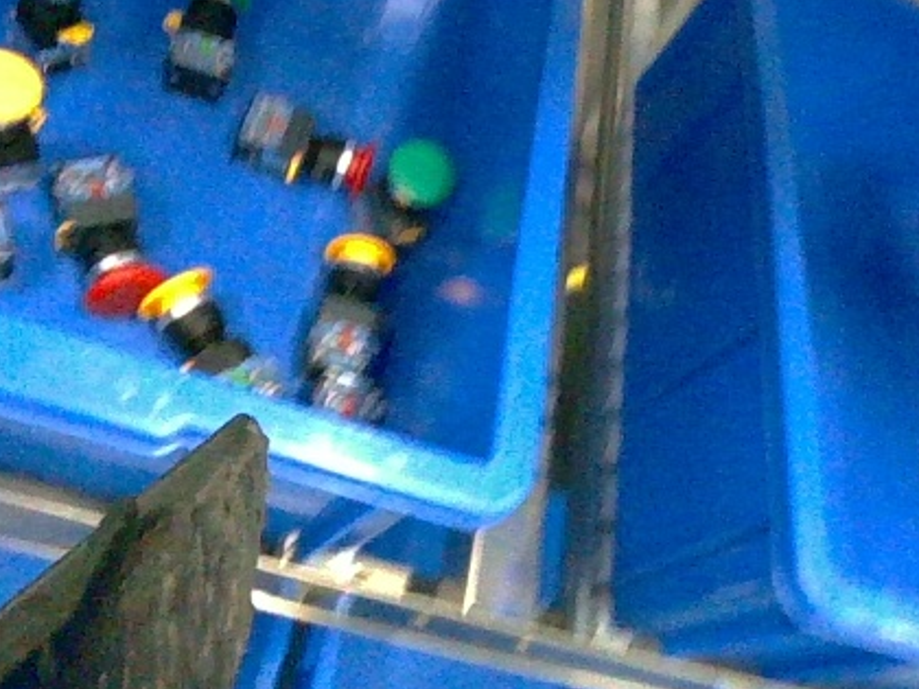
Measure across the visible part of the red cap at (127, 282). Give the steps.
True size ≈ 3.2 cm
Endpoints: (98, 315), (144, 263)
Apparent size = √((144 - 98)² + (315 - 263)²) = 69 px
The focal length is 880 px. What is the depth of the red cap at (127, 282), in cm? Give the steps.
Depth = focal length × true size / apparent size = 880 × 3.2 / 69 = 40.8 cm
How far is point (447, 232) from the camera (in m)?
0.44
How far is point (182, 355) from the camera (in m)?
0.39
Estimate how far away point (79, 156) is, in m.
0.42
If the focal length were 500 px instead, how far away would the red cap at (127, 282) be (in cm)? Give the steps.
Depth = focal length × true size / apparent size = 500 × 3.2 / 69 = 23.2 cm
